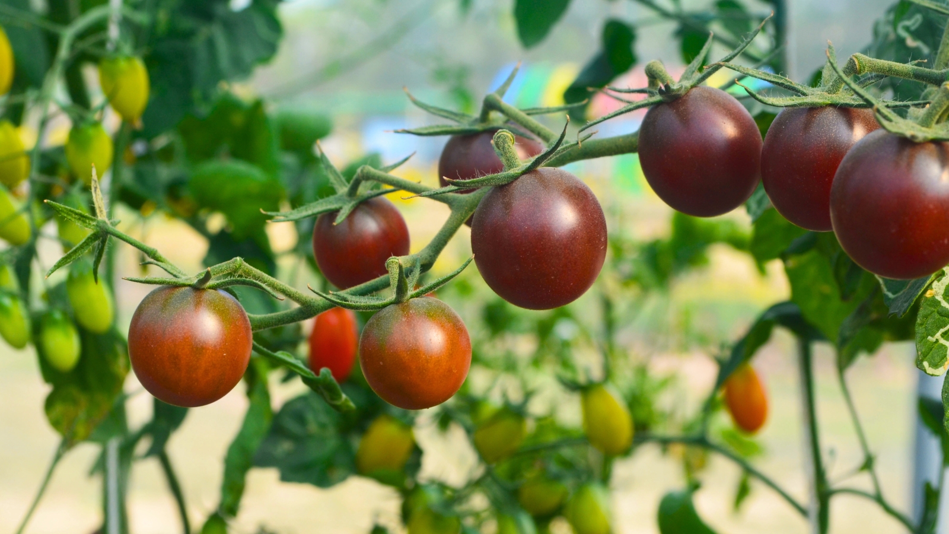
- the yellow-green tomato seen at (x=607, y=420) camera depth (m): 0.590
- the tomato calyx seen at (x=396, y=284) distance to camera (m): 0.275
- depth reading for the surface at (x=929, y=352) (m): 0.281
- the small red tomato seen at (x=416, y=352) observed depth (m): 0.274
- the reddish-brown tomato seen at (x=189, y=344) or the surface at (x=231, y=134) in front: reddish-brown tomato seen at (x=189, y=344)
- depth at the glossy dark tomato seen at (x=540, y=240) (m): 0.268
- the yellow-green tomato seen at (x=607, y=420) ↔ the small red tomato seen at (x=416, y=352) distance (m): 0.332
